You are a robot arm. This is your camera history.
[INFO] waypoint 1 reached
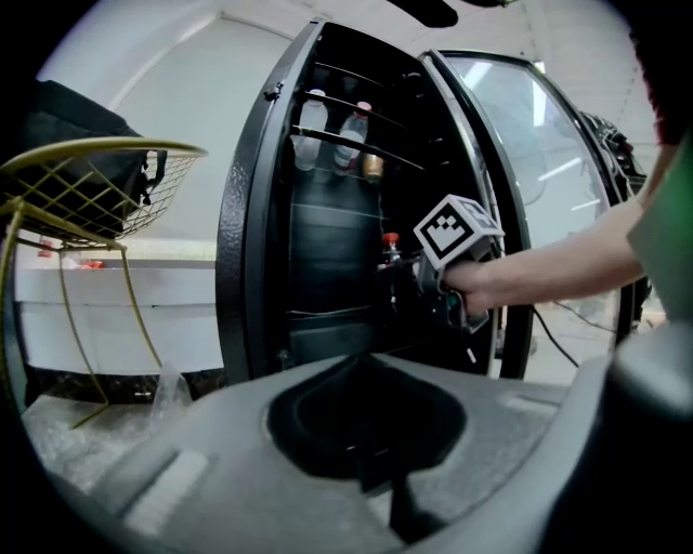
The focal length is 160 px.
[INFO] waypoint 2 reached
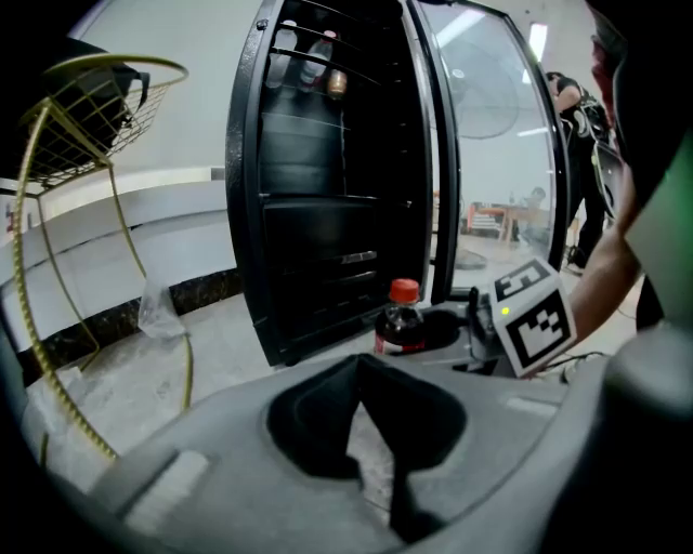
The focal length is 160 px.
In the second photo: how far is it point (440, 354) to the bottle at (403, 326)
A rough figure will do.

Around 5 cm.

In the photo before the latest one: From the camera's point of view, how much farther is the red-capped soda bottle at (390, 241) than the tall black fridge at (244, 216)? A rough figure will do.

20 cm, approximately.

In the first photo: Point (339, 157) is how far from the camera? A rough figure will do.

38 cm from the camera.

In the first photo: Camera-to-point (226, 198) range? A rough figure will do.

9 cm, roughly.

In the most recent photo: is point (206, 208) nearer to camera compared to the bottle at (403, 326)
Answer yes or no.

no

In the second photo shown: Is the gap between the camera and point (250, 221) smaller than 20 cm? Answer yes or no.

yes

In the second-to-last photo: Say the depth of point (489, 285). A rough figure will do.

The depth is 16 cm.

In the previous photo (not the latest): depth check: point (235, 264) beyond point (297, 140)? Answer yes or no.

no

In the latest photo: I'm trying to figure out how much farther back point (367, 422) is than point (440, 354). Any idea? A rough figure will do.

3 cm more distance.

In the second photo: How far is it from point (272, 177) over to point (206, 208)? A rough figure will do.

Somewhere around 24 cm.

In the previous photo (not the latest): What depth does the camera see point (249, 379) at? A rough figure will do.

Around 9 cm.

